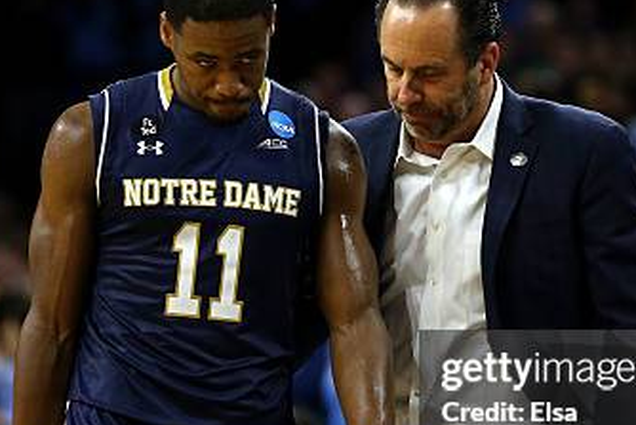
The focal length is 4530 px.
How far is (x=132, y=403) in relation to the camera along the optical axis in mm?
9285

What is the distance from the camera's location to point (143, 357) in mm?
9318

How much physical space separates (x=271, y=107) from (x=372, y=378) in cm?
62

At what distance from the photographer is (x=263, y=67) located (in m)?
9.43

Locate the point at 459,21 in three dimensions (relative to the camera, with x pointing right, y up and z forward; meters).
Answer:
(0.30, 0.40, 9.59)

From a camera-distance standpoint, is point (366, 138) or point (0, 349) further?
point (0, 349)

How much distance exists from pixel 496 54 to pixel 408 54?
0.43 meters

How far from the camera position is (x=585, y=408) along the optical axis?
10036 millimetres

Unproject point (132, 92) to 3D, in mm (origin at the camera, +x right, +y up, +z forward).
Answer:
(-390, 252, 9518)

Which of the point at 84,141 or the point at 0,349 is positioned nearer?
the point at 84,141

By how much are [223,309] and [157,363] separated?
0.19 m

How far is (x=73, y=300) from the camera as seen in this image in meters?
9.44

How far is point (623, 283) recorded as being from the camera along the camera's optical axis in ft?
31.6

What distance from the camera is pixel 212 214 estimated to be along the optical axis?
30.7 feet

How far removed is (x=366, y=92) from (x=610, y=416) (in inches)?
698

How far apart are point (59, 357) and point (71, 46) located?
72.0ft

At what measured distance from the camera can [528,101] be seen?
1014cm

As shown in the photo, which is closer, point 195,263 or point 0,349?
point 195,263

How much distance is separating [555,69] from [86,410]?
15.7 meters

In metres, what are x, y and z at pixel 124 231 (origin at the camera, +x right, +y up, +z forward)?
(-0.40, -0.04, 9.41)

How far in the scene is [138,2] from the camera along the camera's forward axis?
31.1m
